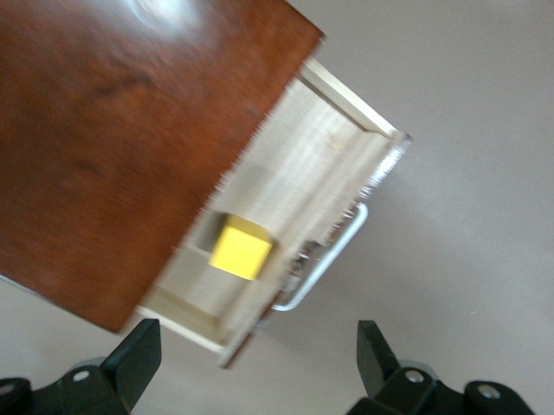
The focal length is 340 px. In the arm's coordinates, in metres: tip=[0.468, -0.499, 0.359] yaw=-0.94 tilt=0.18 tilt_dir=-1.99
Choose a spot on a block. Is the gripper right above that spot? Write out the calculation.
Block: pixel (241, 248)
Where the gripper would land: (251, 212)
Gap right in the image ≈ -0.012 m
Gap up in the image ≈ -0.026 m
Image right, in the arm's axes = (cos(yaw), sin(yaw)) = (cos(-0.94), sin(-0.94)) = (0.590, -0.808)
Image up, in the arm's axes = (-sin(yaw), cos(yaw)) = (0.808, 0.590)
Move = gap right * image right + gap up * image up = -0.012 * (0.590, -0.808) + (-0.026) * (0.808, 0.590) = (-0.028, -0.006) m
New position = tip + move = (0.468, -0.499) + (-0.028, -0.006) = (0.440, -0.505) m
Length of the move = sqrt((-0.028)^2 + (-0.006)^2) = 0.029 m
Lined up (within 0.02 m)? 0.029 >= 0.02, so no
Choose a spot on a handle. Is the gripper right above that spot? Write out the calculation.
Handle: pixel (324, 259)
Where the gripper would land: (251, 212)
Gap right in the image ≈ 0.076 m
Gap up in the image ≈ -0.040 m
Image right, in the arm's axes = (cos(yaw), sin(yaw)) = (cos(-0.94), sin(-0.94)) = (0.590, -0.808)
Image up, in the arm's axes = (-sin(yaw), cos(yaw)) = (0.808, 0.590)
Move = gap right * image right + gap up * image up = 0.076 * (0.590, -0.808) + (-0.040) * (0.808, 0.590) = (0.013, -0.085) m
New position = tip + move = (0.468, -0.499) + (0.013, -0.085) = (0.481, -0.584) m
Length of the move = sqrt(0.013^2 + (-0.085)^2) = 0.086 m
Lined up (within 0.02 m)? 0.086 >= 0.02, so no
